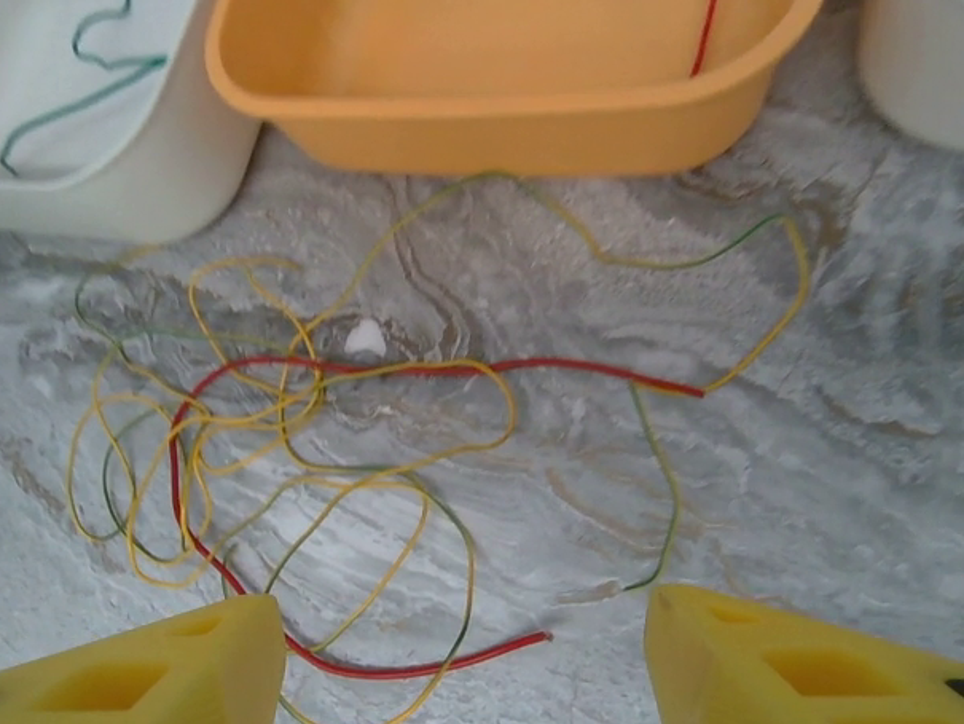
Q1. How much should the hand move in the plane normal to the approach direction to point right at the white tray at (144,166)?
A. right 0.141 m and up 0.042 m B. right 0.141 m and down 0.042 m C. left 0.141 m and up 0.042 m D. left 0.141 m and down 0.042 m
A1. C

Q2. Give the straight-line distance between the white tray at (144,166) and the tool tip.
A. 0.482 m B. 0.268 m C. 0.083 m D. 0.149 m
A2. B

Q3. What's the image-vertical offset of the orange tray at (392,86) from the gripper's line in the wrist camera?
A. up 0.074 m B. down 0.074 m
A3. A

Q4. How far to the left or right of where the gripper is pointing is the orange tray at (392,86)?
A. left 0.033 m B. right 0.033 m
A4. A

